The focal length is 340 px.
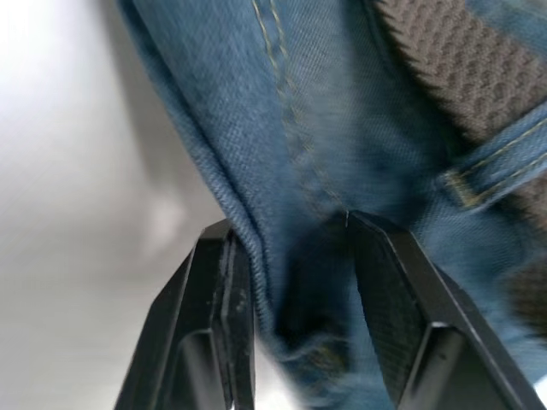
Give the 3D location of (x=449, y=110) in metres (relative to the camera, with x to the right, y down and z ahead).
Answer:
(0.047, -0.024, 0.088)

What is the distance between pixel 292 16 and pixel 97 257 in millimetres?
82

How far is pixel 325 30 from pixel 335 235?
0.193 feet

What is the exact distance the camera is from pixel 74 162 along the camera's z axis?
0.087 m

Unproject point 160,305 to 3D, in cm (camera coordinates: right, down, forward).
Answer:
(-2.1, 1.9, 6.1)

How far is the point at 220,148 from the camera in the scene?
7.0 cm

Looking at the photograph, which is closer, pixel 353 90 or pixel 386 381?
pixel 386 381

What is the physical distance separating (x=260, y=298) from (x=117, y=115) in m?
0.061

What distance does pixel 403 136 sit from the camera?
0.324 ft

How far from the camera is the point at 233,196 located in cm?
7.2

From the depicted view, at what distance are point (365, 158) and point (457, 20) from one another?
4.5 centimetres

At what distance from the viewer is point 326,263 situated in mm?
94

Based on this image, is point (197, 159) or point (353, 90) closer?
point (197, 159)

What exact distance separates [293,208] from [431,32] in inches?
2.45

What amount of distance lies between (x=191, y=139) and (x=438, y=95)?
0.219 ft

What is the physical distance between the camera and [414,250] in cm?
7.0

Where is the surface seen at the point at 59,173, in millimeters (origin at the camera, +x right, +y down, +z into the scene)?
(-55, -7, 86)

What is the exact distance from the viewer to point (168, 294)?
2.48 inches

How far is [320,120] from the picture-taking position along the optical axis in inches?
3.84

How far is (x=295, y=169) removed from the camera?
0.306 feet
